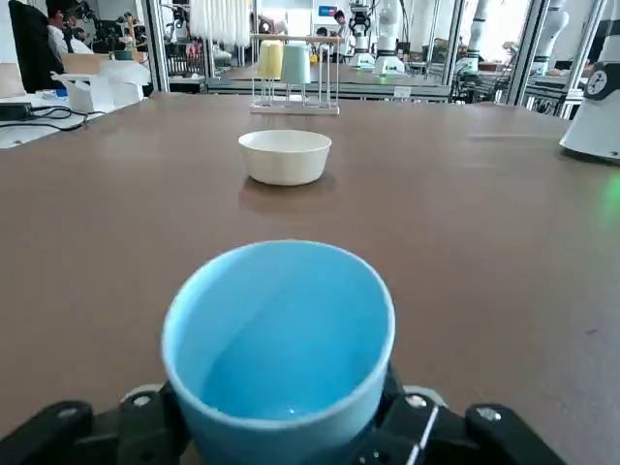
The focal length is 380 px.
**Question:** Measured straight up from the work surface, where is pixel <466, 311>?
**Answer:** roughly 0.0 centimeters

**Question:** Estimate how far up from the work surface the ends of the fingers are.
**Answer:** roughly 3.8 centimeters

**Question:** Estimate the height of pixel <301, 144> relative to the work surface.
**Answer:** roughly 3.4 centimeters

